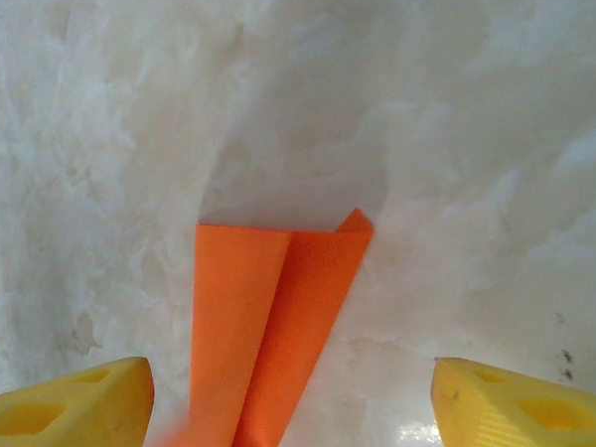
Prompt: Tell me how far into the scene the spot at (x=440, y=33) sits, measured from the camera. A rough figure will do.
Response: 10 centimeters

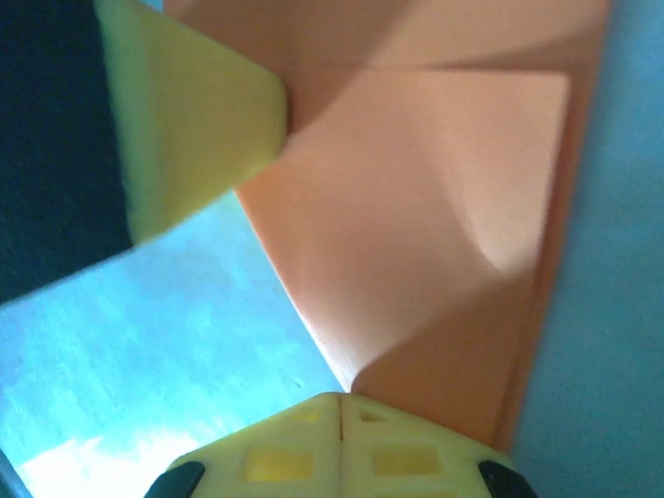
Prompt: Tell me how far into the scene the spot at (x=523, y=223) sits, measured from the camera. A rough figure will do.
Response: 7 centimeters

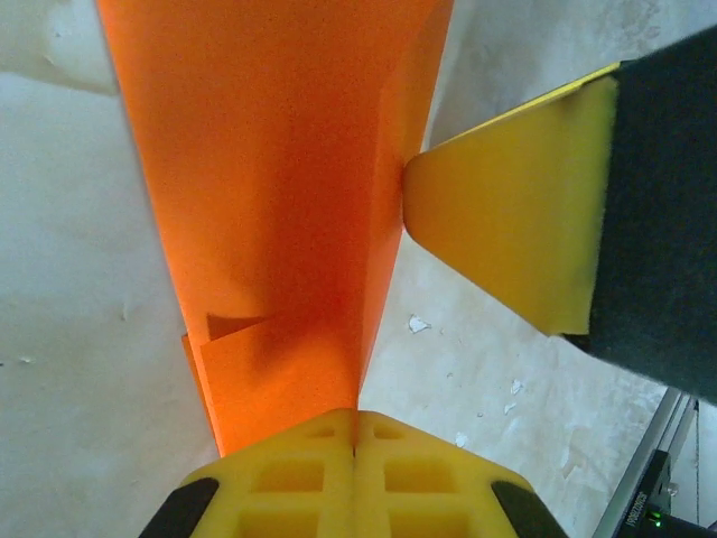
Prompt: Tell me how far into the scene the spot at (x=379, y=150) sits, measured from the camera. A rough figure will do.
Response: 11 centimeters

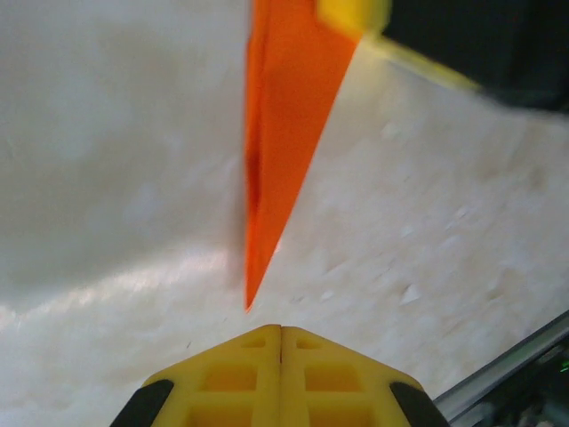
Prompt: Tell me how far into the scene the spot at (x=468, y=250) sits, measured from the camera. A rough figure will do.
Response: 22 centimeters

